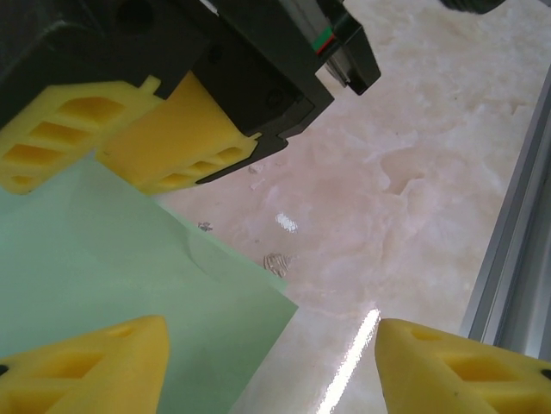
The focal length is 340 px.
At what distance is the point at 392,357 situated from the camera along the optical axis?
0.271 ft

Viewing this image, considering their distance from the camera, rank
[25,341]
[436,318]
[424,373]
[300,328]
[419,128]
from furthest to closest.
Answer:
[419,128], [436,318], [300,328], [25,341], [424,373]

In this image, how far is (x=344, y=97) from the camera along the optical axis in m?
0.240

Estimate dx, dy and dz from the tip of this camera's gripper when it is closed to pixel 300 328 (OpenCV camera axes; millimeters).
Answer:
(14, 23, 72)

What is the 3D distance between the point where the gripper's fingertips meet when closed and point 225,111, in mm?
63

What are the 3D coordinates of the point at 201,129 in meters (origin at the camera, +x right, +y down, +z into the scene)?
(-0.020, -0.023, 0.098)

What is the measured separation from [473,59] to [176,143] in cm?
31.9

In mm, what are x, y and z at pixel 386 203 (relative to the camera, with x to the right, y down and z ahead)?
(73, -4, 210)

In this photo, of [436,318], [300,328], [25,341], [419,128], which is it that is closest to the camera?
[25,341]

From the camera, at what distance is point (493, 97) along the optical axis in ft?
0.945

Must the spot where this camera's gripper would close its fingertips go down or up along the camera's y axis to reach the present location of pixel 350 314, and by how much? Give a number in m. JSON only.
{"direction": "down", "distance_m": 0.020}

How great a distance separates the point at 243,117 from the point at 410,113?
19.8 cm

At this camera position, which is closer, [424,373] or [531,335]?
[424,373]

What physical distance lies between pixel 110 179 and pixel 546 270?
265 millimetres

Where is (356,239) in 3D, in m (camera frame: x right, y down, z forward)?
(0.050, 0.017, 0.195)

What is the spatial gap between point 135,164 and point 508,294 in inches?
8.91

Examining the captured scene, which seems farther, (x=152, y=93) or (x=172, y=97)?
(x=172, y=97)

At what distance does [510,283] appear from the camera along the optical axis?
0.212 meters

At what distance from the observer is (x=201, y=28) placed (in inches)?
2.49

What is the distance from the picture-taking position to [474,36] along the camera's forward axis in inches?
12.70

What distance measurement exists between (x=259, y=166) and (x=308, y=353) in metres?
0.103

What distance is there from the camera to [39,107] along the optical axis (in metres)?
0.058

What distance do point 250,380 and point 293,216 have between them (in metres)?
0.085

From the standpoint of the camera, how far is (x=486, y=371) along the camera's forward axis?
0.070 m

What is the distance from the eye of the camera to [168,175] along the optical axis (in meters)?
0.115

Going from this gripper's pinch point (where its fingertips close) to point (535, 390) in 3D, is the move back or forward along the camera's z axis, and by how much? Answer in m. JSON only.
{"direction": "back", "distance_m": 0.036}
